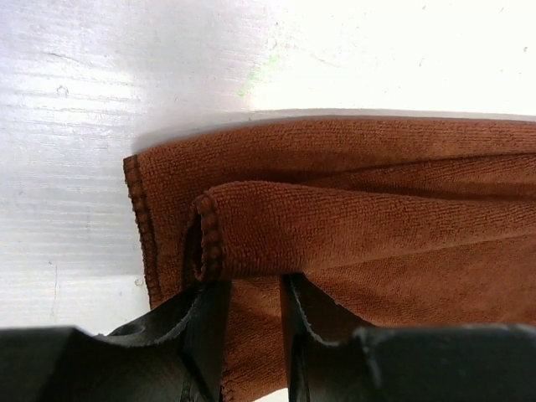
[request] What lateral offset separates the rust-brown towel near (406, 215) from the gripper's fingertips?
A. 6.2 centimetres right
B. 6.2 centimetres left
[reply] A. 6.2 centimetres right
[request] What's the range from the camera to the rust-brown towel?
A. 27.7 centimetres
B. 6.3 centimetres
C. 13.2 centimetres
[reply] C. 13.2 centimetres
